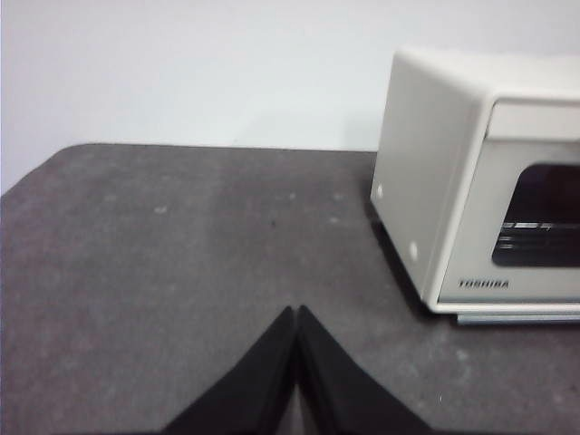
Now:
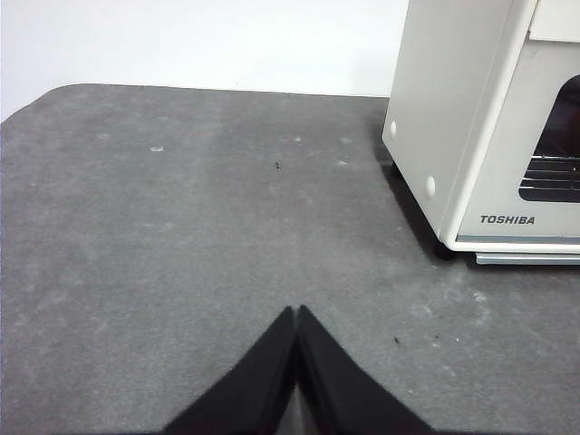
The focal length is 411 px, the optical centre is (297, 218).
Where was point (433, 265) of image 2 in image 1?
[419, 324]
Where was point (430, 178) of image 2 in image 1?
[413, 243]
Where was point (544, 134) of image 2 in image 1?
[509, 210]
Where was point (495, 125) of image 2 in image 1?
[464, 204]
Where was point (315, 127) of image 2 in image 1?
[309, 183]
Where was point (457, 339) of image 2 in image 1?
[440, 398]
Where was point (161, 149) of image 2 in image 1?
[164, 209]
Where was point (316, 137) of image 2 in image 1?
[310, 194]
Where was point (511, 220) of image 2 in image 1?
[487, 284]
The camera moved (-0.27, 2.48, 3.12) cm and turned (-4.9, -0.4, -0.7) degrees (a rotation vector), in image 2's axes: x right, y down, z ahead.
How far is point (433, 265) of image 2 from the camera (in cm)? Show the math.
In image 1: (419, 324)
Lens distortion: small
Without the rotation = (419, 324) rotated by (4.9, 0.4, 0.7) degrees = (419, 289)
Parallax in y = 289 − 265 = 24 px
Pixels from centre = 289 − 218 = 71 px
Depth = (focal length × move down − pixels from centre × move ahead) ÷ parallax = (411 × 2.48 − 71 × 3.12) ÷ 24 = (1019.28 − 221.52) ÷ 24 = 797.76 ÷ 24 = 33.2 cm
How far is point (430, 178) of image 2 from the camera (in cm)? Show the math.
In image 1: (413, 243)
Lens distortion: small
Without the rotation = (413, 243) rotated by (4.9, 0.4, 0.7) degrees = (416, 209)
Parallax in y = 209 − 178 = 31 px
Pixels from centre = 209 − 218 = -9 px
Depth = (focal length × move down − pixels from centre × move ahead) ÷ parallax = (411 × 2.48 − (-9) × 3.12) ÷ 31 = (1019.28 − (-28.08)) ÷ 31 = 1047.36 ÷ 31 = 33.8 cm
